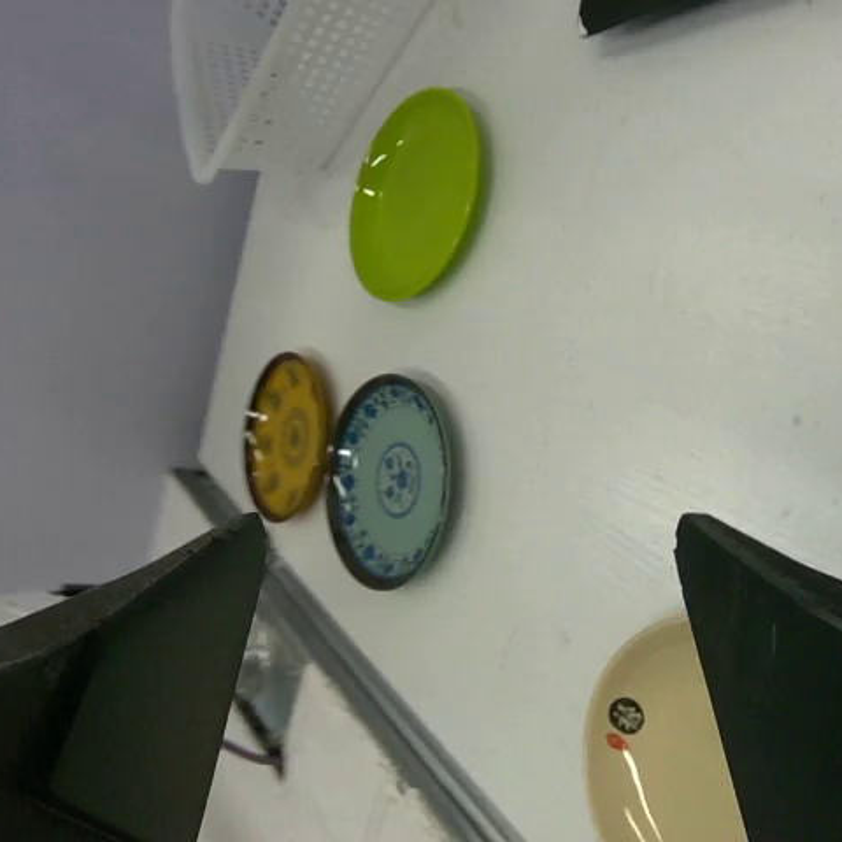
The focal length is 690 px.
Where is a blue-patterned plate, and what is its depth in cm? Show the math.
Position in the image: (390, 463)
Endpoints: (380, 589), (399, 375)
Apparent size = √((399 - 380)² + (589 - 375)²) = 215 px
Physical size ≈ 14.7 cm
Distance from the camera = focal length × physical size / apparent size = 690 × 14.7 / 215 = 47.2 cm
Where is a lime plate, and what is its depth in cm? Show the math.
Position in the image: (414, 206)
Endpoints: (390, 301), (443, 90)
Apparent size = √((443 - 390)² + (301 - 90)²) = 218 px
Physical size ≈ 14.8 cm
Distance from the camera = focal length × physical size / apparent size = 690 × 14.8 / 218 = 46.8 cm
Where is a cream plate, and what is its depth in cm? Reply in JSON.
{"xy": [655, 767], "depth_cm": 31.4}
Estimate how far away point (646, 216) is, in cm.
35.3
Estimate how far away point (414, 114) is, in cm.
49.9
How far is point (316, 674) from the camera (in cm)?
54.2
